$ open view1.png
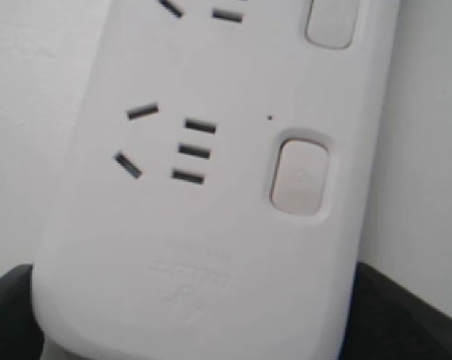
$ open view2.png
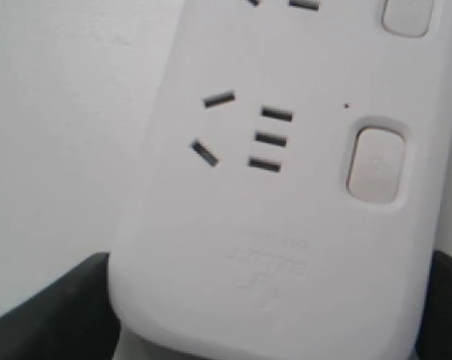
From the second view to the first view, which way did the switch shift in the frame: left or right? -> left
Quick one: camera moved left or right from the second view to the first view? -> right
